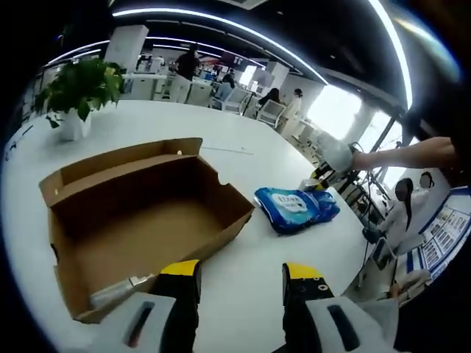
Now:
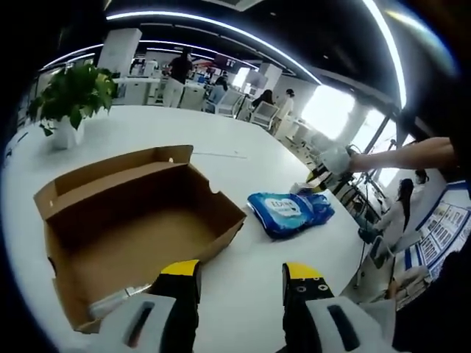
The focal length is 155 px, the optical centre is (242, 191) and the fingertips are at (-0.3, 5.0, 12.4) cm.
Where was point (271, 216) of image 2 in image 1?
[278, 211]
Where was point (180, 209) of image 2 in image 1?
[188, 200]
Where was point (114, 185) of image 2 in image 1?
[122, 174]
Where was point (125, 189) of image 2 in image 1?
[133, 178]
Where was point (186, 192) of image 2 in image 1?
[194, 183]
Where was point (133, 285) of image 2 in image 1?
[137, 275]
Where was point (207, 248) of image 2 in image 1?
[215, 239]
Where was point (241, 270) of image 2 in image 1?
[246, 263]
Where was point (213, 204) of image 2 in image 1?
[222, 195]
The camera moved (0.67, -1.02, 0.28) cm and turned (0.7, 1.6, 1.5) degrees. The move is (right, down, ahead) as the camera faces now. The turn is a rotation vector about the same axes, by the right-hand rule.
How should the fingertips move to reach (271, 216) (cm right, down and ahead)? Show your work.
Match in image 1: (278, 211)
Lens distortion: small
With the camera's turn undone = (278, 211) rotated by (-0.7, -1.6, -1.5) degrees = (274, 212)
Parallax in y = 212 - 216 = -4 px, too small to triangulate
Depth by eye ≈ 32.0 cm
Right of the camera ≈ 6.2 cm
Down from the camera ≈ 5.3 cm
Offset = (right, down, depth) - fingertips = (6.2, 5.3, 32.0) - (-0.3, 5.0, 12.4) = (6.5, 0.3, 19.6) cm
Between the fingers? no
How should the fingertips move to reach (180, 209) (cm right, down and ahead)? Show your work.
Match in image 1: (188, 200)
Lens distortion: small
With the camera's turn undone = (188, 200) rotated by (-0.7, -1.6, -1.5) degrees = (183, 203)
Parallax in y = 203 - 209 = -6 px, too small to triangulate
Depth by eye ≈ 29.8 cm
Right of the camera ≈ -12.6 cm
Down from the camera ≈ 3.7 cm
Offset = (right, down, depth) - fingertips = (-12.6, 3.7, 29.8) - (-0.3, 5.0, 12.4) = (-12.3, -1.3, 17.4) cm
Between the fingers? no
